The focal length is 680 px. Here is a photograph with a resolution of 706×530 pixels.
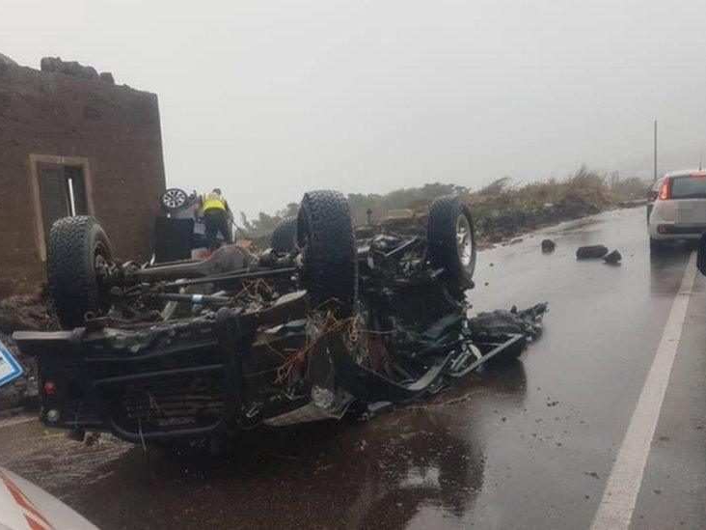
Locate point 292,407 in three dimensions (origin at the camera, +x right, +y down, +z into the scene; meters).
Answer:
(-0.32, 0.76, 3.61)

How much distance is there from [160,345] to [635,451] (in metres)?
2.69

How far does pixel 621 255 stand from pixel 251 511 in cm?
1053

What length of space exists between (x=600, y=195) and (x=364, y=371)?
1053 inches

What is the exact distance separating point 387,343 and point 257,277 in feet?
3.60

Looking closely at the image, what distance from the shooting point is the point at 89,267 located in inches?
161

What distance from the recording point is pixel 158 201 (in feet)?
37.0

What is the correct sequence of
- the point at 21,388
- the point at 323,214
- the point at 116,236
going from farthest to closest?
the point at 116,236
the point at 21,388
the point at 323,214

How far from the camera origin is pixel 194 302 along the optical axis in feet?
14.1

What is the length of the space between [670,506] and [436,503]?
3.54ft

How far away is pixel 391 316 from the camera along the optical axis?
15.9 feet

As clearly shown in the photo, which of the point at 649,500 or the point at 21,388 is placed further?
the point at 21,388

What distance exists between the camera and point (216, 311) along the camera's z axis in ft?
12.4

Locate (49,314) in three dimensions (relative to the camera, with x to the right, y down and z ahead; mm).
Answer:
(-3488, 566, 7669)

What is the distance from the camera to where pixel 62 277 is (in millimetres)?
4056

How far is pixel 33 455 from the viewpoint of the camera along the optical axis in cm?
466

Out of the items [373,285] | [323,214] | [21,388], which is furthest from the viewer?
[21,388]

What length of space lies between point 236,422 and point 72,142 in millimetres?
7367

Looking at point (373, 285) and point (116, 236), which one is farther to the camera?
point (116, 236)

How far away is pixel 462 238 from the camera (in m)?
6.38

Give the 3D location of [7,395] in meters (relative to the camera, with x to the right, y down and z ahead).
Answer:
(-3.13, 1.18, 6.01)

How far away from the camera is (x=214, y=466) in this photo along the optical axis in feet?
13.3

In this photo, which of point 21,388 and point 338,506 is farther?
point 21,388
